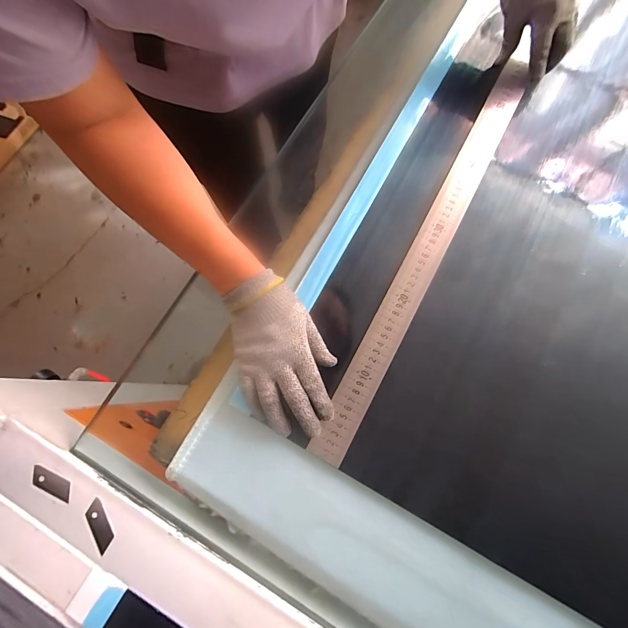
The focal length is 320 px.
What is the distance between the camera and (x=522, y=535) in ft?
1.007

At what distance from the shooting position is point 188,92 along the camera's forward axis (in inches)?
15.40

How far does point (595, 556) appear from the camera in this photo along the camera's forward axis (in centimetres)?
29.2

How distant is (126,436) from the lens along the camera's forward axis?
485mm

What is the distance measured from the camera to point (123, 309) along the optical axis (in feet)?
3.776

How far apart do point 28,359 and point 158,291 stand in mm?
480

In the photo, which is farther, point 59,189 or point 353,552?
point 59,189

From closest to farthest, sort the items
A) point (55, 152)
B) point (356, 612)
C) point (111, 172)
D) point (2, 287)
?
point (111, 172) → point (356, 612) → point (2, 287) → point (55, 152)

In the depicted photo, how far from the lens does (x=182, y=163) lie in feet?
1.068

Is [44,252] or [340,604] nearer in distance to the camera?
[340,604]

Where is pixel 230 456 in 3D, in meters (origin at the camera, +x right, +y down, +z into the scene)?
(-0.093, 0.159, 0.353)

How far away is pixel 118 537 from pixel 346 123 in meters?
0.550

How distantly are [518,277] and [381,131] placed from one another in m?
0.257

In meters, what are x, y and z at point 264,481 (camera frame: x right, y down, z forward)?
(-0.055, 0.184, 0.350)

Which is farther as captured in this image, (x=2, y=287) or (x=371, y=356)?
(x=2, y=287)

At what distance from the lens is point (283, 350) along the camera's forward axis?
0.316 m

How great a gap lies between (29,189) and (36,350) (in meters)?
0.655

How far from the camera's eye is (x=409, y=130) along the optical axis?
415 mm

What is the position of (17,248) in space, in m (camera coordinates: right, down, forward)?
(-1.109, -0.244, 1.186)

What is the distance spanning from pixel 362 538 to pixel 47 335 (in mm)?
1274

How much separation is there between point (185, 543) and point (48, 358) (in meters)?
1.113

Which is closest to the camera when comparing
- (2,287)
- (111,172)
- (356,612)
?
(111,172)

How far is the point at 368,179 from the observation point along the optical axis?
0.401 meters
